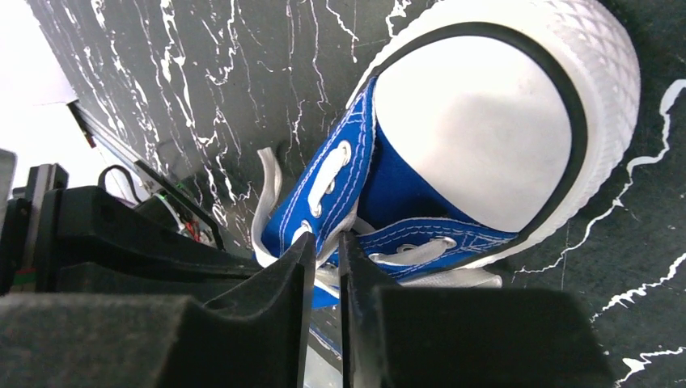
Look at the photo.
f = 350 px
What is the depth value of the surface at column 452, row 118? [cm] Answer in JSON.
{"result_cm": 9.9}
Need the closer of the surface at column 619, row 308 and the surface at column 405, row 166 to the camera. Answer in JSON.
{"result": "surface at column 405, row 166"}
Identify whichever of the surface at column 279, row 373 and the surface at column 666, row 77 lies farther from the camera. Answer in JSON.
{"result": "surface at column 666, row 77"}
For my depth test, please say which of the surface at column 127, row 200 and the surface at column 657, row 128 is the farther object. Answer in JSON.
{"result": "surface at column 127, row 200"}
